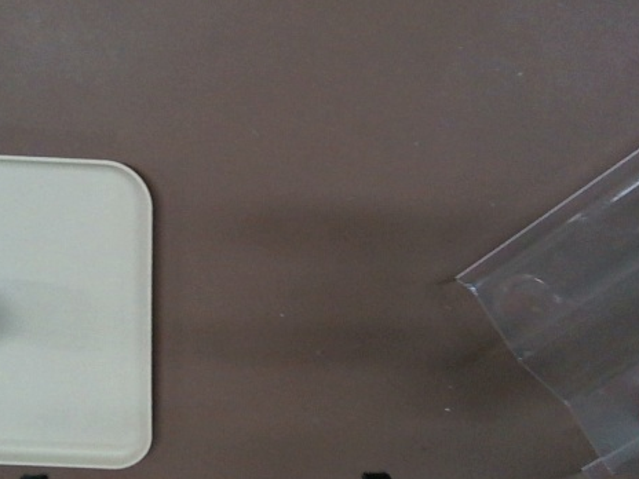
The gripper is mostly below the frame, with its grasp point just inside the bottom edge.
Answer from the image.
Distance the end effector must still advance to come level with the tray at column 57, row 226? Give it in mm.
269 mm
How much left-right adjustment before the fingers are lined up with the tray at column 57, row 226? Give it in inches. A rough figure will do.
left 5 in
